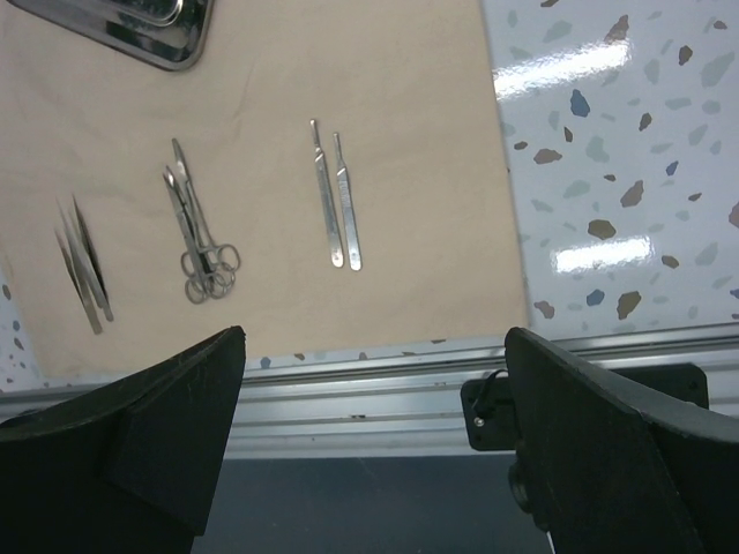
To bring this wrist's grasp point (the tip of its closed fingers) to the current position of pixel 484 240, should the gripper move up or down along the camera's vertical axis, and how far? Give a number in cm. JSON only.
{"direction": "up", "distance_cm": 5.5}

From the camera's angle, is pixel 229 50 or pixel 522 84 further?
pixel 229 50

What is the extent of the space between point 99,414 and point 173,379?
0.021 metres

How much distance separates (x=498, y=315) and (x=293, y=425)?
25.4 centimetres

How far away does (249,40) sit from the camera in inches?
15.83

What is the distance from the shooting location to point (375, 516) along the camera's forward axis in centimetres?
49.4

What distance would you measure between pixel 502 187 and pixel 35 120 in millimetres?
502

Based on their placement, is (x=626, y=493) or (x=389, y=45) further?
(x=389, y=45)

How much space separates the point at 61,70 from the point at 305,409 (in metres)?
0.435

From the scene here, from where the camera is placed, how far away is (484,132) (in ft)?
1.207

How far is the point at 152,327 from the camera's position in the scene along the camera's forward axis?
0.518 meters

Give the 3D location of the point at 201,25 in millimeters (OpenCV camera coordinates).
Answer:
(-160, -234, 407)

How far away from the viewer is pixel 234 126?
0.427m

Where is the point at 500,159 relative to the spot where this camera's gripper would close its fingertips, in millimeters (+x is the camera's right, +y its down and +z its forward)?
(101, -119, 220)

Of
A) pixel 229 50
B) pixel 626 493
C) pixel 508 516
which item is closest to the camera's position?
pixel 626 493

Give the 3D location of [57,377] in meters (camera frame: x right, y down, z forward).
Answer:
(-0.419, 0.123, 0.586)

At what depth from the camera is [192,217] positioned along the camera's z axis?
0.465 m

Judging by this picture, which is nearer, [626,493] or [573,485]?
[626,493]

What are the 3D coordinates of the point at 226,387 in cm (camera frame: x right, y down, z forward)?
(-4.4, 3.0, 13.1)

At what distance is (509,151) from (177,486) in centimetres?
34.4

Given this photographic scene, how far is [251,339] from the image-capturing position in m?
0.484

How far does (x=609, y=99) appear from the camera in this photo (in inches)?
13.37

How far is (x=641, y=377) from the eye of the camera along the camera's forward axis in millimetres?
379

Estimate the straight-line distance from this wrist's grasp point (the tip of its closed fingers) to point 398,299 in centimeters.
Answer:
27.6

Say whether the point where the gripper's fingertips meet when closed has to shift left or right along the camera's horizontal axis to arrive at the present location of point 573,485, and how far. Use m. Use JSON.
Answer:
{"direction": "right", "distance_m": 0.044}

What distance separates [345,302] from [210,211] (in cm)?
16.6

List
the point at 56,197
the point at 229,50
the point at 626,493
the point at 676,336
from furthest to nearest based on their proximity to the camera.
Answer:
1. the point at 56,197
2. the point at 229,50
3. the point at 676,336
4. the point at 626,493
